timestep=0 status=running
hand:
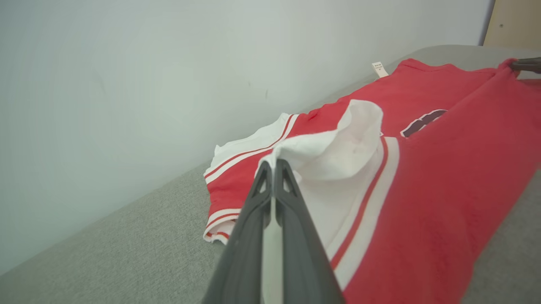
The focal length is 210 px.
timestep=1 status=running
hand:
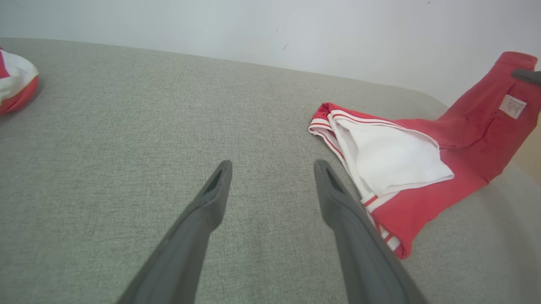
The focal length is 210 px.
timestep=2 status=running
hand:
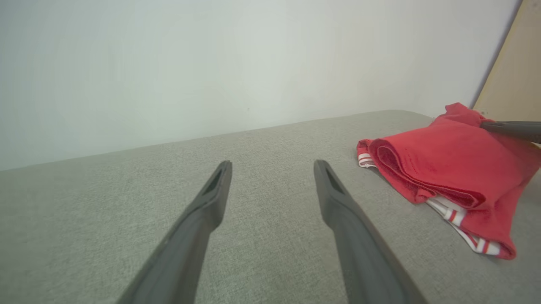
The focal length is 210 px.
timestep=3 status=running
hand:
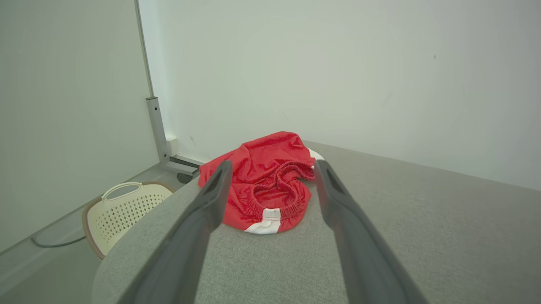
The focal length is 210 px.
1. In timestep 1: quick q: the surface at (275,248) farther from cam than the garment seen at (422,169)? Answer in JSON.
{"result": false}
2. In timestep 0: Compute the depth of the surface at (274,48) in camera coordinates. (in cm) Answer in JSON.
{"result_cm": 43.3}
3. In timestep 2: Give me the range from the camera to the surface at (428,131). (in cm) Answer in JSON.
{"result_cm": 27.4}
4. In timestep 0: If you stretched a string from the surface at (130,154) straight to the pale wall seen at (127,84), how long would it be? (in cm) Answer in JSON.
{"result_cm": 12.4}
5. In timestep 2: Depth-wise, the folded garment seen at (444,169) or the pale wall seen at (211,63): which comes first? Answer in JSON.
{"result": "folded garment"}
